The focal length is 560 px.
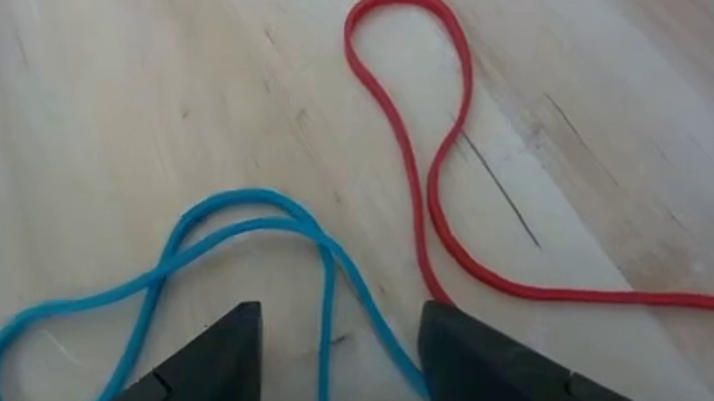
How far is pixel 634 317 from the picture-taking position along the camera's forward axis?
11.5 cm

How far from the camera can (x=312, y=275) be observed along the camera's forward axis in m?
0.114

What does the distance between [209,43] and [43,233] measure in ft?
0.200

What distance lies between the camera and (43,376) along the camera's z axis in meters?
0.101

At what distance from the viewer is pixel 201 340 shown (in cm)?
8.3

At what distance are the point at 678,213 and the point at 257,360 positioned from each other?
0.095 m

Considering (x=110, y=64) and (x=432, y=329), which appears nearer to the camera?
(x=432, y=329)

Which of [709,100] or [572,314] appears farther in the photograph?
[709,100]

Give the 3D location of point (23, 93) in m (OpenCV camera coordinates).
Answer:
(-0.082, -0.026, 0.129)

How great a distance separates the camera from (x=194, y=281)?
0.367ft

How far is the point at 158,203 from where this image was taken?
119mm

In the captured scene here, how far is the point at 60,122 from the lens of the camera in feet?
0.413

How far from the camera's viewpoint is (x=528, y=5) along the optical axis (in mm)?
148

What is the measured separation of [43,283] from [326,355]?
0.061m

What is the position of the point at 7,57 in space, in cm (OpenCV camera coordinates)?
(-8.9, -3.6, 13.3)

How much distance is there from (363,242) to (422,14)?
6.4 cm

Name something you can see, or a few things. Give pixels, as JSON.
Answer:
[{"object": "blue rubber band", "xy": [160, 275]}]
